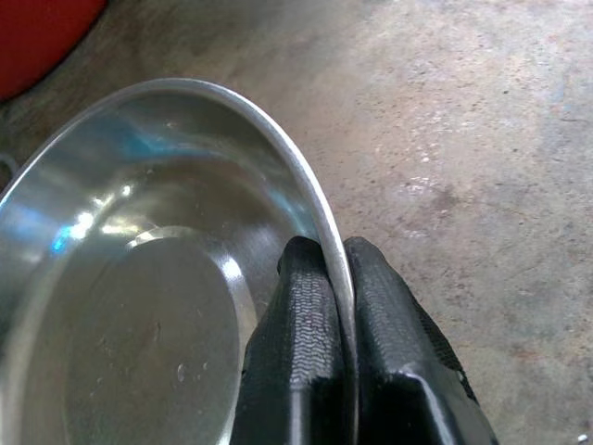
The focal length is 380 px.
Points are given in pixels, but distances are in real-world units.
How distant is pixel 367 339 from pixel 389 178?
0.296 feet

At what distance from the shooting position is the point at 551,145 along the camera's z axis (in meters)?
0.12

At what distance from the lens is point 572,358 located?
9.6cm

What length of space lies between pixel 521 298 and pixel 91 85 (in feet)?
1.13

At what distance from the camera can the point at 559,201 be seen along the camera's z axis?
112 millimetres

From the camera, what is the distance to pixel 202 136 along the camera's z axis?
14.1cm

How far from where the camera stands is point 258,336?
6.6 centimetres

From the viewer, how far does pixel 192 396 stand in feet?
0.42

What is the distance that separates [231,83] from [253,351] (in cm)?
18.7

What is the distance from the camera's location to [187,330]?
13.8 cm

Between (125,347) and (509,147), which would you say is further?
(125,347)

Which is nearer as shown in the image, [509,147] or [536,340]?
[536,340]

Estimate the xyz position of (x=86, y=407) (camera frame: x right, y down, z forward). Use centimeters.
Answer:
(-8.4, 7.6, 14.9)

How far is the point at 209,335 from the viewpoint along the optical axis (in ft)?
0.43

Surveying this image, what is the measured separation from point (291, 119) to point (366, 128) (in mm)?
38

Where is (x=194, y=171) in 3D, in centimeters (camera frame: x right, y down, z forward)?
(-4.2, -1.8, 15.2)

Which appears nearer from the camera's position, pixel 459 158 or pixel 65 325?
pixel 459 158

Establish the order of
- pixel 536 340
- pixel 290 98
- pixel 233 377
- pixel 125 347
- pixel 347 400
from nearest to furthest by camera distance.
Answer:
pixel 347 400, pixel 536 340, pixel 233 377, pixel 125 347, pixel 290 98

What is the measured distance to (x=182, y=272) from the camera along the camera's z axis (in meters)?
0.15

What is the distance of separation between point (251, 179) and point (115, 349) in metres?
0.09

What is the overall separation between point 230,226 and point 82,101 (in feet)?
0.81

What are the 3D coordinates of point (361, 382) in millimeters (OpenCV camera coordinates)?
(11, 28, 62)

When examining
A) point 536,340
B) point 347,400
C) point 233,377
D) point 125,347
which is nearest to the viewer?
point 347,400
